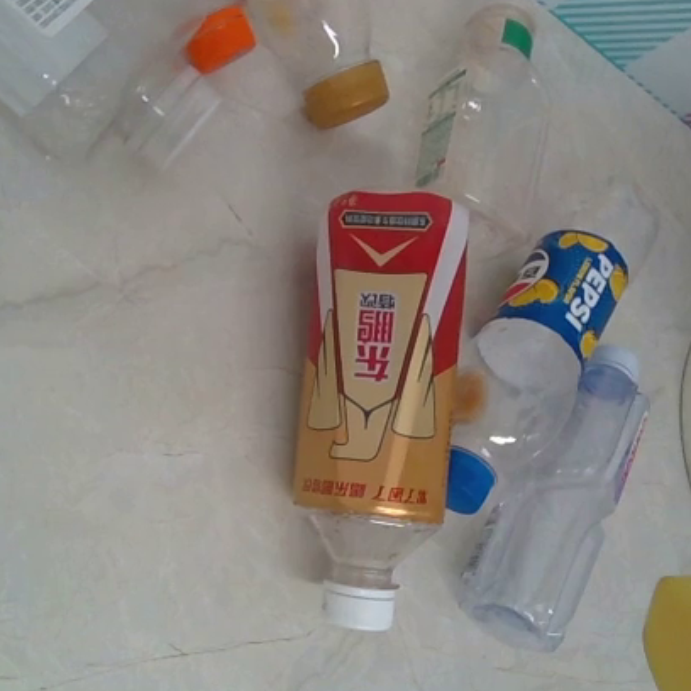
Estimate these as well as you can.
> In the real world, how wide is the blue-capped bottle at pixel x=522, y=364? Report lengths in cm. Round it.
About 5 centimetres
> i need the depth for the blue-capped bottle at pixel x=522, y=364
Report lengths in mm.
About 332 millimetres
